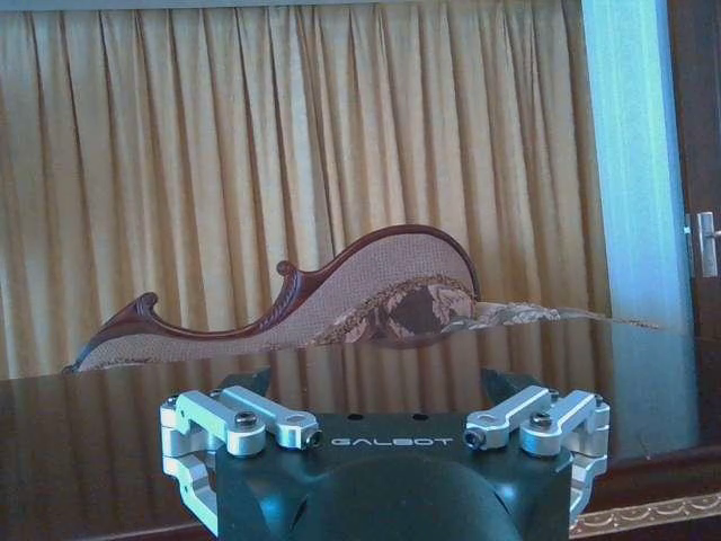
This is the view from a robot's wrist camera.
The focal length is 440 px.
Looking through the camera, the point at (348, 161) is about 2.35 meters away.
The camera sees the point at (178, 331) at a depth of 1.74 meters.
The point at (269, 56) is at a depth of 2.27 meters.
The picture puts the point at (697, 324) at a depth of 1.57 meters.
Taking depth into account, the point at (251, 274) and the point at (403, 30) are 1.56 meters apart.
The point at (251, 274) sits 2.27 meters from the camera.
